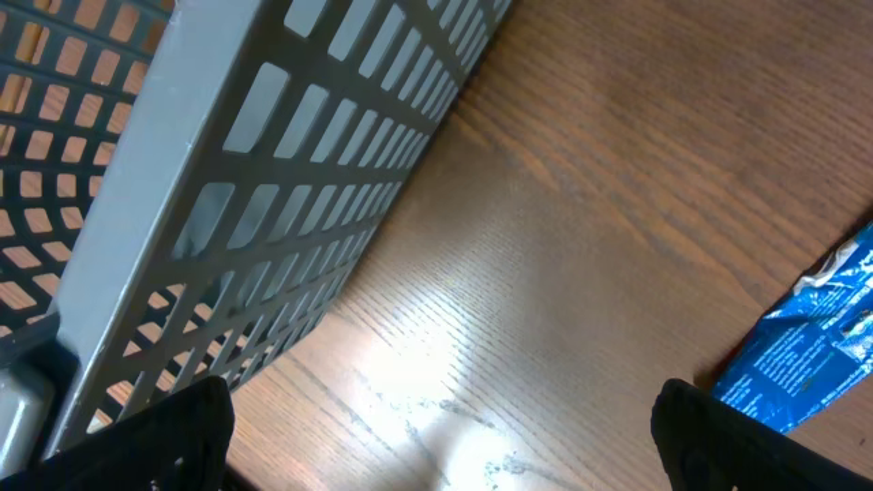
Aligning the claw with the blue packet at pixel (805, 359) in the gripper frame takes 9.0 inches right and 4.4 inches down.
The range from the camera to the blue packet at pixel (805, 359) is 10.8 inches.
